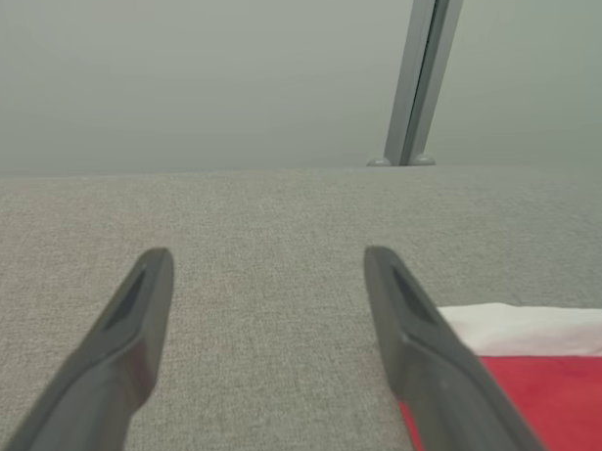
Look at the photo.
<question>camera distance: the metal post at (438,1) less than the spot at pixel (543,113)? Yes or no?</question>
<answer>Yes</answer>
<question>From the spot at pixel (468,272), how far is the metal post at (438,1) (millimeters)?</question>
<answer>475 mm</answer>
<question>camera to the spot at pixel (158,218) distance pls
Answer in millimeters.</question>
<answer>299 mm</answer>
